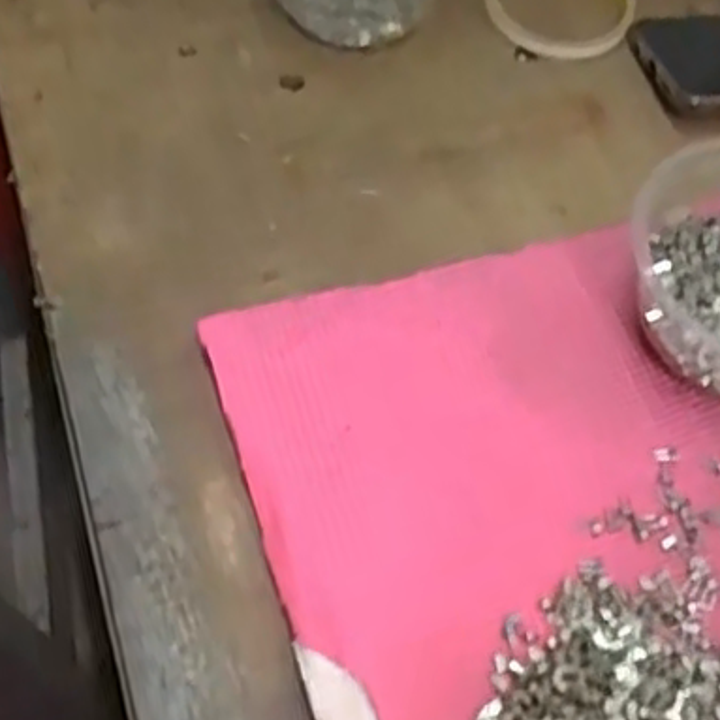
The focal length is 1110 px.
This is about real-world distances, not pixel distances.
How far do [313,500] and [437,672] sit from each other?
0.258ft

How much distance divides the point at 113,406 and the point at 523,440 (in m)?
0.16

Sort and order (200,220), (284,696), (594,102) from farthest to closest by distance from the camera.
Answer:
(594,102)
(200,220)
(284,696)

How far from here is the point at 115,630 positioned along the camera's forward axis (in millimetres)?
404

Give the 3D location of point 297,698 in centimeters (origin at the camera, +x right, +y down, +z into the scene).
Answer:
(-2.1, 11.8, 39.8)

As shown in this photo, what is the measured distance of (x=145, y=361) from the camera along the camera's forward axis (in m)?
0.46

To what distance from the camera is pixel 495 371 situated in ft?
1.48

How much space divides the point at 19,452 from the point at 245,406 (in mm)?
680

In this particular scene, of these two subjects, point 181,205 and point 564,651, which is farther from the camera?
point 181,205

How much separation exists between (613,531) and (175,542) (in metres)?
0.17

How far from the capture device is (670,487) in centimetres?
43.8

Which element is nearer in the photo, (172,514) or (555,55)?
(172,514)

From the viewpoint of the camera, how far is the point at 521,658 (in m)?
0.40

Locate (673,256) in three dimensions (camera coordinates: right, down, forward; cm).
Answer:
(13.4, -4.4, 46.4)

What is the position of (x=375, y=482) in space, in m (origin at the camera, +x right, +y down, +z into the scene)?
(0.006, 0.047, 0.430)

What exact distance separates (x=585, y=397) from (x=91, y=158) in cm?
24.7

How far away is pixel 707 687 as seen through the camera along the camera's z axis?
394 millimetres

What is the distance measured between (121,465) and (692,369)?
9.09 inches

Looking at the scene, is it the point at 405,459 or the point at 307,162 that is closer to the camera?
the point at 405,459

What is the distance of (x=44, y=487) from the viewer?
102.7 cm

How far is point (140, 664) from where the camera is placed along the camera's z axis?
15.74 inches

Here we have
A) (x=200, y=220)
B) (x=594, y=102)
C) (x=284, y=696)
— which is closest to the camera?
(x=284, y=696)

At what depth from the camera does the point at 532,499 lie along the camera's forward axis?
0.43 m
